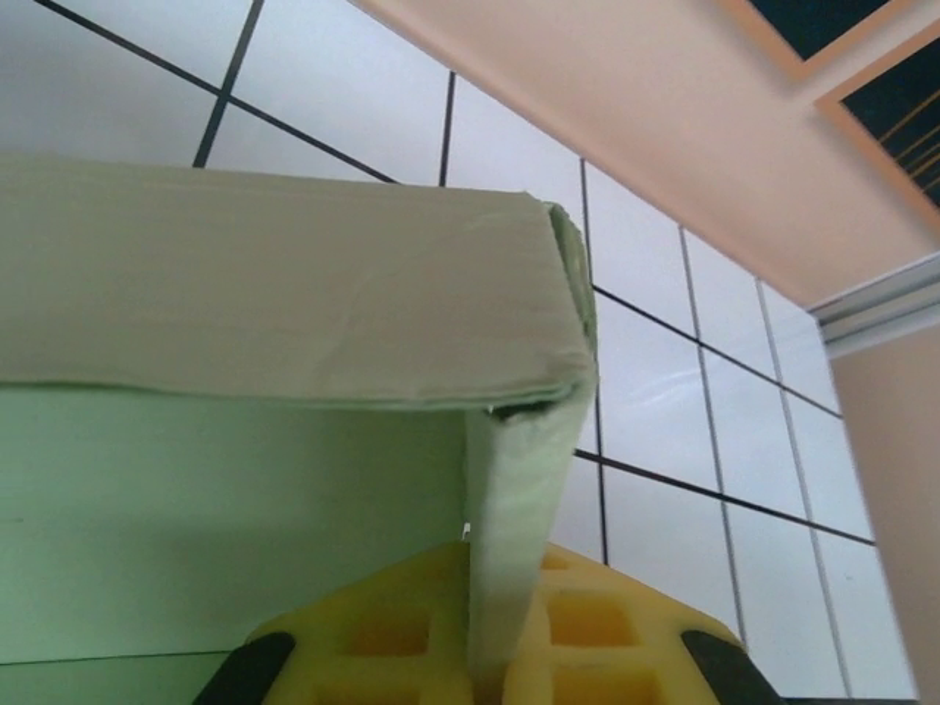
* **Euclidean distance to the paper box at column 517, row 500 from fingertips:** 0.048 m
